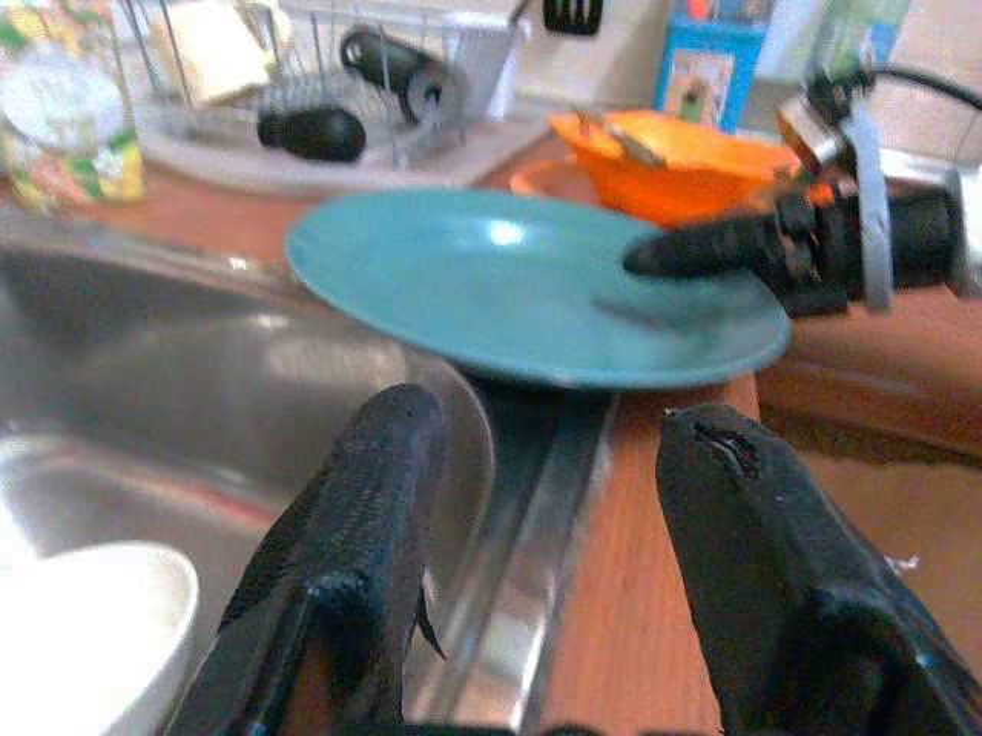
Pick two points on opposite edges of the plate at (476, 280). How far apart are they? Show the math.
True size ~ 21.2 cm
Opposite edges: (286, 250), (789, 330)
Size in the image = sqrt((789 - 286)**2 + (330 - 250)**2) = 509 px
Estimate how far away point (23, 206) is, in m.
0.387
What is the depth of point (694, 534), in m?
0.088
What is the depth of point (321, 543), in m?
0.063
